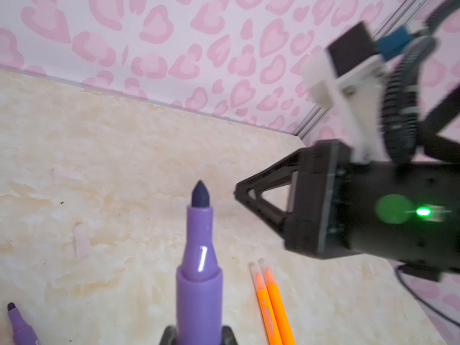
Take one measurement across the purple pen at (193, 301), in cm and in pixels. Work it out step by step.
Actual size ~ 1.3 cm
Edges: (176, 301), (222, 301)
Size in the image = 222 - 176 = 46 px
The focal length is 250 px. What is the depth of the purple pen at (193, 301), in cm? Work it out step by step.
Distance from the camera = focal length * actual size / size in the image = 250 * 1.3 / 46 = 7.1 cm
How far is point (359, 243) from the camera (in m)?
0.151
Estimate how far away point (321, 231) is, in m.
0.145
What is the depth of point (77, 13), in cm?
40.7
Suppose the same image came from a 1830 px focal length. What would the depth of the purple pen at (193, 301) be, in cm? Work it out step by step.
Distance from the camera = focal length * actual size / size in the image = 1830 * 1.3 / 46 = 51.7 cm
